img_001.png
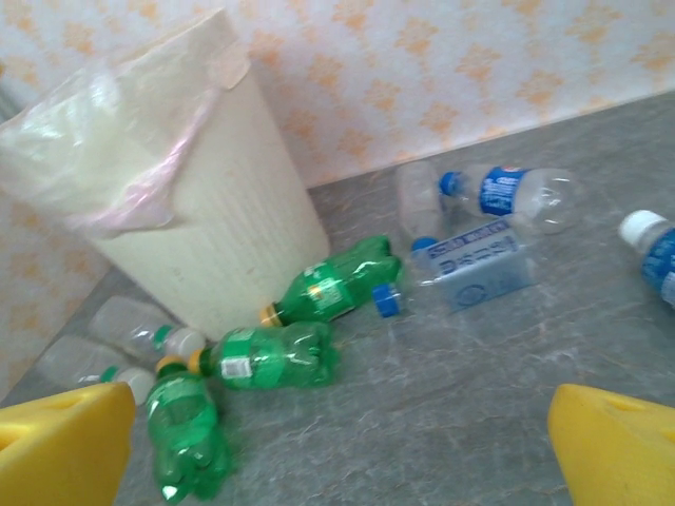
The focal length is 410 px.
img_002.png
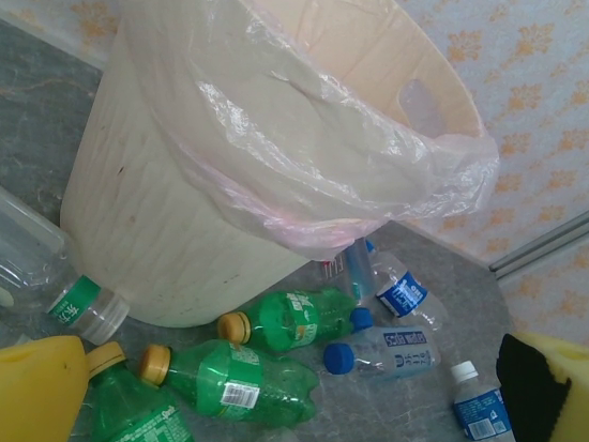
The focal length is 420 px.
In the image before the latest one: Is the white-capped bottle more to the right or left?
right
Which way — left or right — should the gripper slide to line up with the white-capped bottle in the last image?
left
